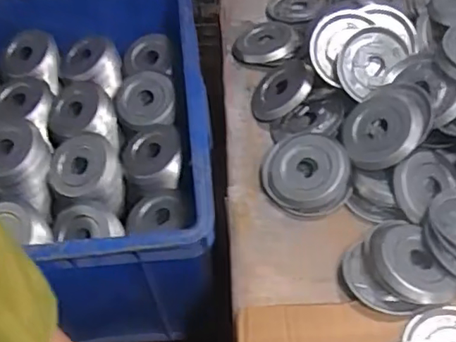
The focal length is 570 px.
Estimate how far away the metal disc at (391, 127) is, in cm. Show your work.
Edges: (341, 127), (431, 126)
Real size ≈ 9.2 cm
Size in the image = √((431 − 341)² + (127 − 126)²) = 90 px
Depth = focal length × real size ÷ size in the image = 570 × 9.2 ÷ 90 = 58.3 cm
